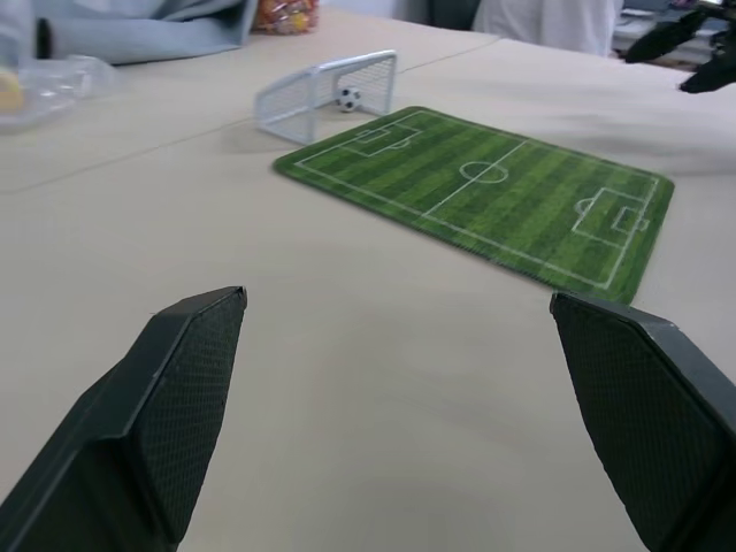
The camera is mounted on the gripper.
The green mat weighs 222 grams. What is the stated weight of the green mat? 222 grams
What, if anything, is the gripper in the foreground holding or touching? Nothing; it is open and empty.
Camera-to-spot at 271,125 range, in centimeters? Roughly 35.2 cm.
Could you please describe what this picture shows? The picture shows a pale tabletop with a green mat printed as a football pitch and a small white goal with a miniature ball, viewed from between two dark gripper fingers.
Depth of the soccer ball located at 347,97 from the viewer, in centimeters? Roughly 39.6 cm.
